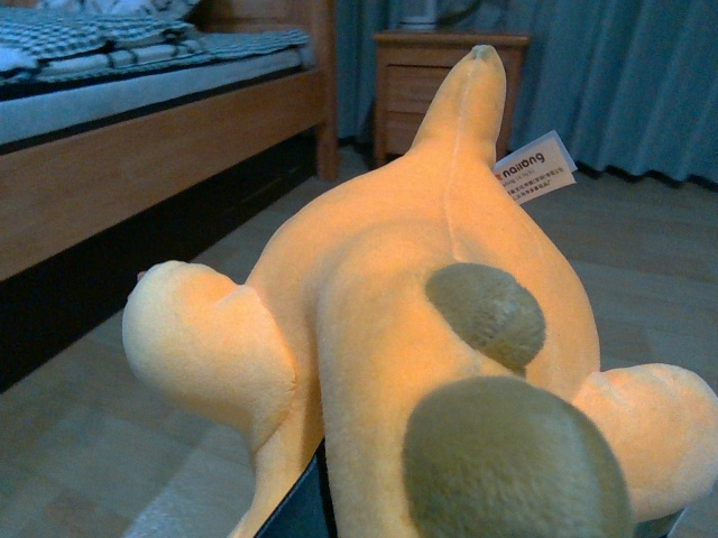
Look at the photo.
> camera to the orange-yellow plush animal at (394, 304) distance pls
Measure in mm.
about 72 mm
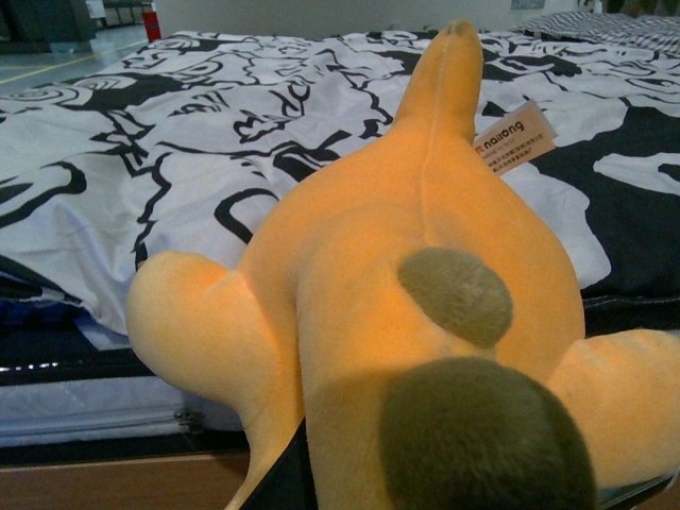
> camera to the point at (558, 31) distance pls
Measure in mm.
about 1199 mm
